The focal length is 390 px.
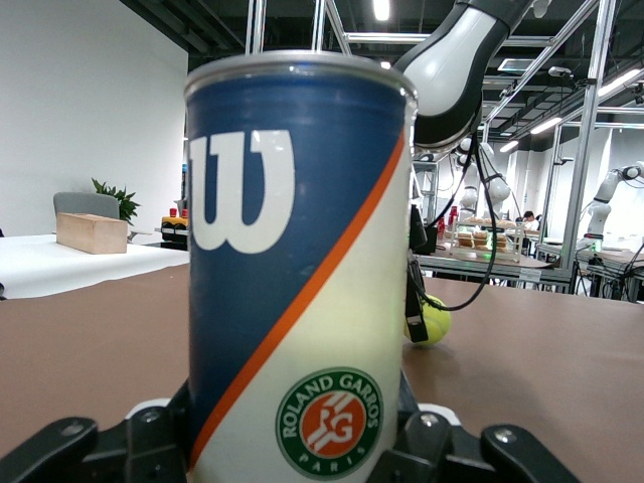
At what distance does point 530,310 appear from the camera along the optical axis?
2.595 feet

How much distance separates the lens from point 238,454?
0.100 m

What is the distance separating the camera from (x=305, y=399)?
96 mm

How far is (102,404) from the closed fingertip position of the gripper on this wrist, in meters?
0.234

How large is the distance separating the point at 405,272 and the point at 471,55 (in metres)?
0.302

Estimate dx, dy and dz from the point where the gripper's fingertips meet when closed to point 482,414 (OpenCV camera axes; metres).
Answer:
(0.153, 0.090, 0.187)

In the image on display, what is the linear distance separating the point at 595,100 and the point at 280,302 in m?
1.821

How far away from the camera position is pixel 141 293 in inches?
26.12

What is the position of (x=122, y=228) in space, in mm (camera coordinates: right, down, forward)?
(-575, -48, 1101)

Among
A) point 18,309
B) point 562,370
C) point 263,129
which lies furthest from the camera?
point 18,309

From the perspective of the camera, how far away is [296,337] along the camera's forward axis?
3.75 inches

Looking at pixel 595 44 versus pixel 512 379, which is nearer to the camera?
pixel 512 379

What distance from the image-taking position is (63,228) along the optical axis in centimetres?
114.6

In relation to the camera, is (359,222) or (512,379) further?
(512,379)

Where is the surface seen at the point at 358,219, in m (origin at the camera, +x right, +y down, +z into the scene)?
(0.008, -0.006, 0.096)

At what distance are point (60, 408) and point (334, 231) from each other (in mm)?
321

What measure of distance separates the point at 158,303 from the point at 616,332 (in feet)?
2.548

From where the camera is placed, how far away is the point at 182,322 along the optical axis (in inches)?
20.89

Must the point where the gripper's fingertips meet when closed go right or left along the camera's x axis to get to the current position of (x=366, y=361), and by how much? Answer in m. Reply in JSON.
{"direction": "right", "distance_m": 0.021}

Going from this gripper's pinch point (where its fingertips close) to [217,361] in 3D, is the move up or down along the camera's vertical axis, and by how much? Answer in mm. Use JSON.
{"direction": "up", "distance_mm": 32}

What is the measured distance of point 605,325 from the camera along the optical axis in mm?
719

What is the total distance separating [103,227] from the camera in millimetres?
1055

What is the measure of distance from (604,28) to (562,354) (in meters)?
1.445

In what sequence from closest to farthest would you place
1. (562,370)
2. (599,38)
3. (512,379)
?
(512,379) → (562,370) → (599,38)

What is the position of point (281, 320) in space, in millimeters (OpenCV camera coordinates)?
(-11, 18, 95)

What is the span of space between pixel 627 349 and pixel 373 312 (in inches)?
26.26

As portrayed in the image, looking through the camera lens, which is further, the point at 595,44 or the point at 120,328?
the point at 595,44
